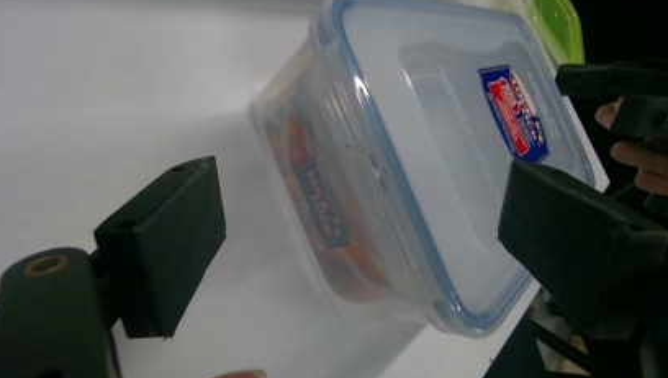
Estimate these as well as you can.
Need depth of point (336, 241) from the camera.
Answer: It's 140 millimetres away.
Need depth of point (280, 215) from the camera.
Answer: It's 157 millimetres away.
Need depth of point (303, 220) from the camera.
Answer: It's 152 millimetres away.
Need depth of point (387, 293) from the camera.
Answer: It's 125 millimetres away.
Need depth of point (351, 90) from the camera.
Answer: It's 106 millimetres away.
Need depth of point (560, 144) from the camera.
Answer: It's 199 millimetres away.
